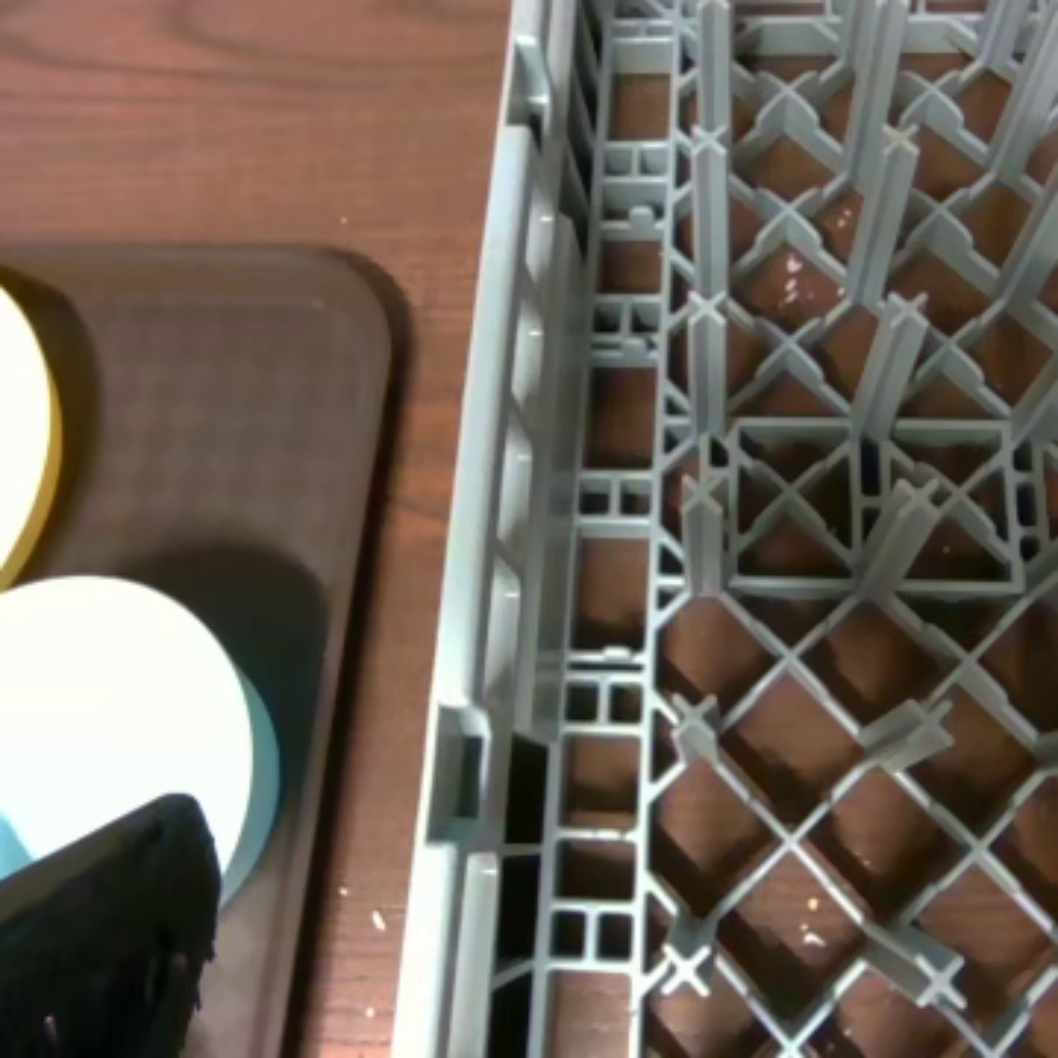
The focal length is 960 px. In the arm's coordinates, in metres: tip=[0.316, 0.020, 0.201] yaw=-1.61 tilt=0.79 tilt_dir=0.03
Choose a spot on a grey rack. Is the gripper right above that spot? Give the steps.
Grey rack: pixel (1033, 498)
Spot straight below the gripper: (712, 877)
Error right in the image ~ 0.105 m
Error up in the image ~ 0.116 m
Image right, in the arm's axes = (cos(yaw), sin(yaw)) = (cos(-1.61), sin(-1.61)) = (-0.039, -0.999)
Image up, in the arm's axes = (-sin(yaw), cos(yaw)) = (0.999, -0.039)
Move = error right * image right + error up * image up = 0.105 * (-0.039, -0.999) + 0.116 * (0.999, -0.039) = (0.112, -0.109) m
New position = tip + move = (0.316, 0.020) + (0.112, -0.109) = (0.428, -0.089) m
Distance to move = sqrt(0.112**2 + (-0.109)**2) = 0.156 m
Lined up (within 0.02 m)? 0.156 >= 0.02, so no
